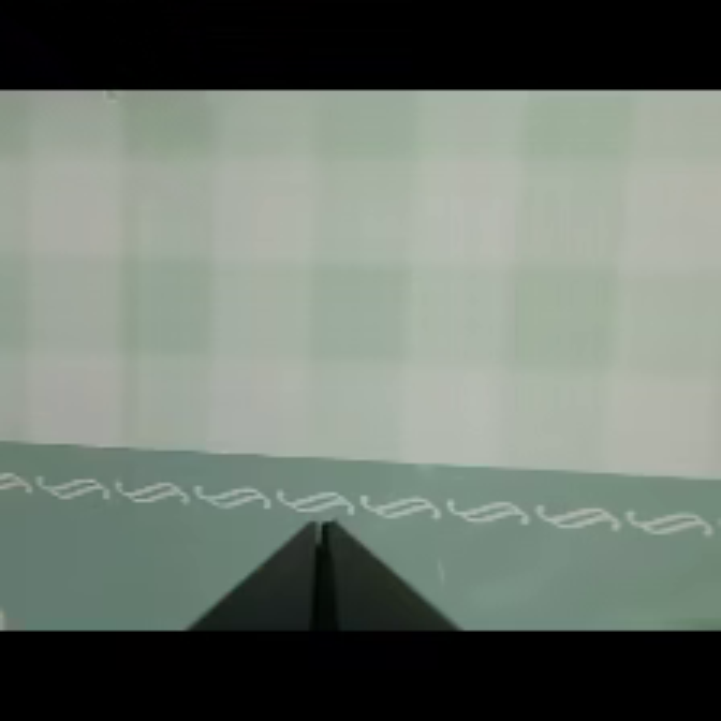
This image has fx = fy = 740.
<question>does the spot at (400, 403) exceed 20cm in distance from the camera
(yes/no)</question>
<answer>yes</answer>
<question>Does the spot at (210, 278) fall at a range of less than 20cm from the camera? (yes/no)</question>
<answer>no</answer>
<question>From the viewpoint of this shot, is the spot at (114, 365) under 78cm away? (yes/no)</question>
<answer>yes</answer>
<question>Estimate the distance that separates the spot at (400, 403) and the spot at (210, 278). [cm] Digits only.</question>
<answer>9.8</answer>
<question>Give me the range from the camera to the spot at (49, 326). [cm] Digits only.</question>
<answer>33.0</answer>
